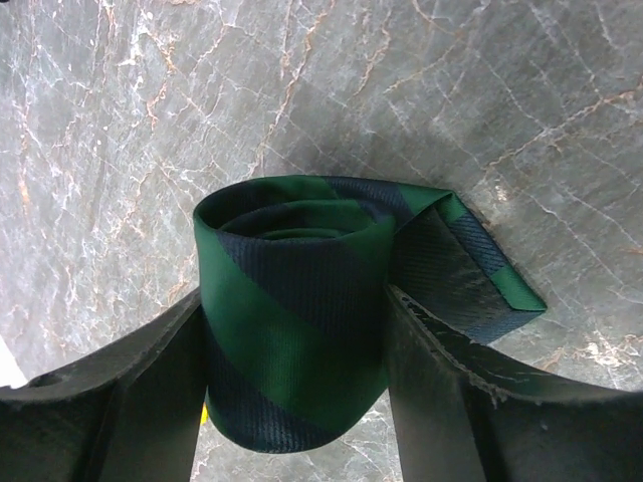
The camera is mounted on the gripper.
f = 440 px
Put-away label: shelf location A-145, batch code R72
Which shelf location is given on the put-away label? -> A-145
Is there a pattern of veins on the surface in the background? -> Yes, thin pale and brownish veins run across it.
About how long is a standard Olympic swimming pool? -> An Olympic swimming pool is 50 metres long.
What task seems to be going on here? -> Picking up or placing a rolled necktie
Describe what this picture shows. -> A rolled necktie with wide diagonal stripes in green and dark navy sits between two dark gripper fingers above a grey marbled surface, with one end sticking out to the side.
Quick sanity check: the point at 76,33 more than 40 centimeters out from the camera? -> Nope
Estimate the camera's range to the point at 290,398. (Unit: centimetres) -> About 11.8 centimeters
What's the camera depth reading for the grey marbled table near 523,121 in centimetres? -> About 12.8 centimeters
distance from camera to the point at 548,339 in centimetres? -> About 14.4 centimeters
